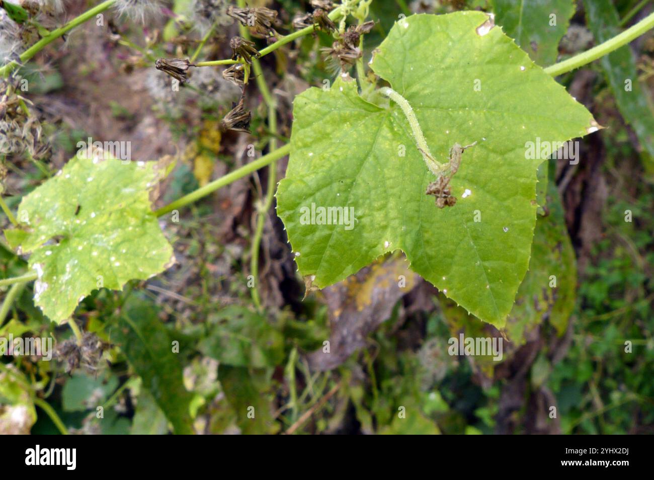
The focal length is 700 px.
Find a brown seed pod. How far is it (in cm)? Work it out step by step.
Location: (255, 19)
Edges: (227, 10), (273, 24)
Size in pixels = sqrt((273 - 227)^2 + (24 - 10)^2) = 48 px
Physical size ≈ 1.7 cm
Distance from the camera = focal length * physical size / size in pixels = 700 * 1.7 / 48 = 24.8 cm
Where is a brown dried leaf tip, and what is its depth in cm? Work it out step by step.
Location: (446, 178)
Edges: (436, 206), (460, 145)
Size in pixels = sqrt((460 - 436)^2 + (206 - 145)^2) = 66 px
Physical size ≈ 1.8 cm
Distance from the camera = focal length * physical size / size in pixels = 700 * 1.8 / 66 = 19.1 cm
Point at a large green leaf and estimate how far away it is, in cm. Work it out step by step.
Location: (398, 181)
Edges: (309, 278), (531, 61)
Size in pixels = sqrt((531 - 309)^2 + (278 - 61)^2) = 310 px
Physical size ≈ 10.0 cm
Distance from the camera = focal length * physical size / size in pixels = 700 * 10.0 / 310 = 22.6 cm
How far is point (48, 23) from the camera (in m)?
0.271
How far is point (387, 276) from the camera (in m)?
0.353
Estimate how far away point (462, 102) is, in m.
0.228
